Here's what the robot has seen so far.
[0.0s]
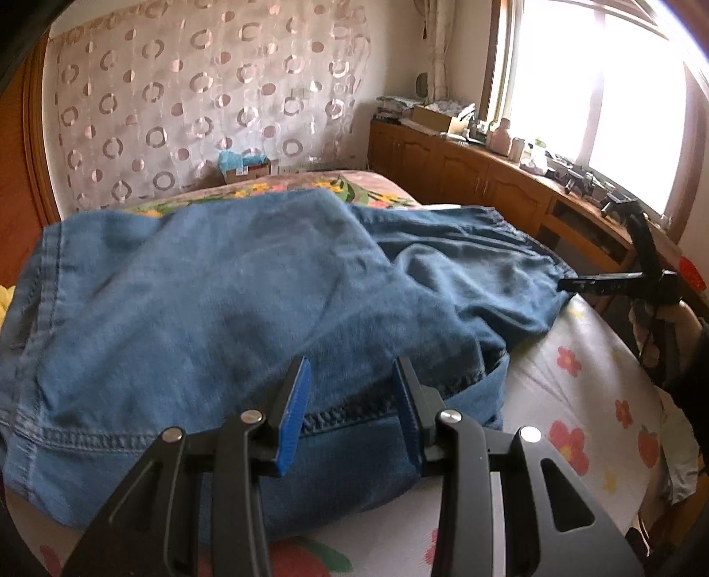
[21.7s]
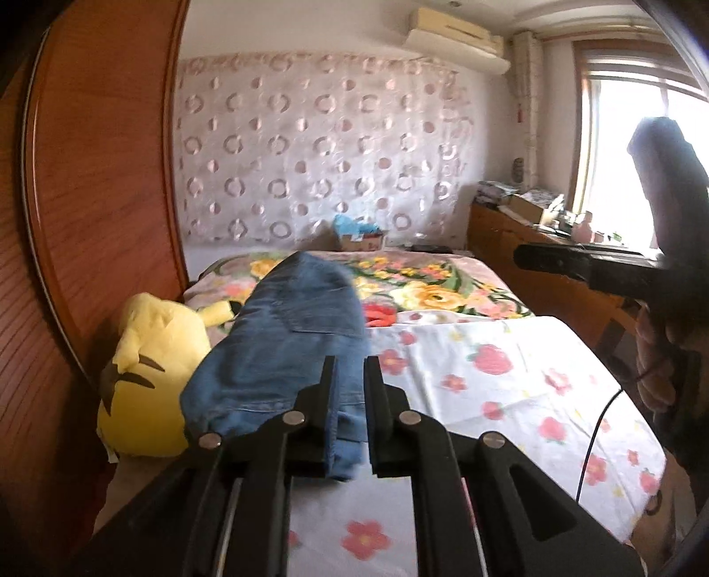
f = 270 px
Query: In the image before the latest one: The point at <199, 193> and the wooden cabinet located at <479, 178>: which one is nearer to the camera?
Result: The point at <199, 193>
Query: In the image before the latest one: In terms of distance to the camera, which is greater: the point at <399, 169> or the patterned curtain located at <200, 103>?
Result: The point at <399, 169>
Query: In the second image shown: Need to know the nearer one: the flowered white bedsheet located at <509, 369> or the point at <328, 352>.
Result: The point at <328, 352>
